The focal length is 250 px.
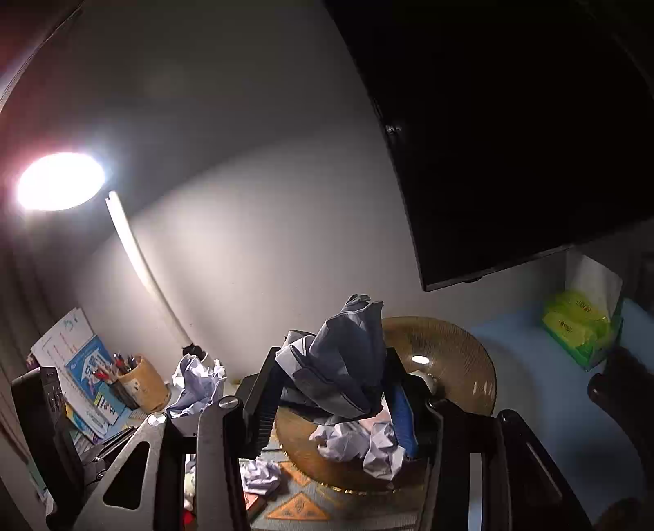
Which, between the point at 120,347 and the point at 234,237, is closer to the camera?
the point at 234,237

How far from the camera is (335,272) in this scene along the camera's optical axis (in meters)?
0.368

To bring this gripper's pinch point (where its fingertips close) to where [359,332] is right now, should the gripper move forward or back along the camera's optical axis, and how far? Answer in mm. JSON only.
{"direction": "back", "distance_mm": 29}

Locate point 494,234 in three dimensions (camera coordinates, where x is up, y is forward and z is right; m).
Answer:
(0.058, 0.219, 0.173)

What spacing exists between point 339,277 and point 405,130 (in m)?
0.228

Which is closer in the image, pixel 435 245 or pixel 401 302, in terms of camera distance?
pixel 435 245

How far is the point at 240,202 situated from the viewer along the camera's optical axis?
0.329 metres

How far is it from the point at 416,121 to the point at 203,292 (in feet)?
1.297

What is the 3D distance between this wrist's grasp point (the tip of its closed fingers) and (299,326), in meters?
0.287

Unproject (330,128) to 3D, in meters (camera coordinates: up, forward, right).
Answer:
(0.213, 0.282, 0.002)

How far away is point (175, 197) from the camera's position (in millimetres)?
325

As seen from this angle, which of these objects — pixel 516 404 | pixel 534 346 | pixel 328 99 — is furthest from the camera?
pixel 534 346

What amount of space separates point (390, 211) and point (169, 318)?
36.4 cm

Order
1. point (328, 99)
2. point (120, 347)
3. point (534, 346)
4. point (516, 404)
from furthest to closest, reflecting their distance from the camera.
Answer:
point (120, 347)
point (534, 346)
point (328, 99)
point (516, 404)

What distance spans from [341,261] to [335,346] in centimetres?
27.0

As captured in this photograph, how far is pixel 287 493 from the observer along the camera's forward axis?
0.234m

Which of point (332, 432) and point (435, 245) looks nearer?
point (435, 245)

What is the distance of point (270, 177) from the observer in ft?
1.029

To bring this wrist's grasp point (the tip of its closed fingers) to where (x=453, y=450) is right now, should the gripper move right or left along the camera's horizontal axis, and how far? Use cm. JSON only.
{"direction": "right", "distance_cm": 3.0}

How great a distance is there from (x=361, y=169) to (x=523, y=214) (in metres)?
0.210

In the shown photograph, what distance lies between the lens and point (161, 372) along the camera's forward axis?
1.622 feet

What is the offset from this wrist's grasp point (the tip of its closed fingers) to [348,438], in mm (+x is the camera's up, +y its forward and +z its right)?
(-125, 109, 19)

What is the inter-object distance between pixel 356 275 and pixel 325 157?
17.5cm

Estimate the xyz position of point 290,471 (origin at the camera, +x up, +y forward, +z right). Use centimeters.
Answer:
(-23.8, 26.4, -5.1)

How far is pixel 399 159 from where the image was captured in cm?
20.4

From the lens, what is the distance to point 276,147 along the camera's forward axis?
0.296 metres

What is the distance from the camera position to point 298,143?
293 millimetres
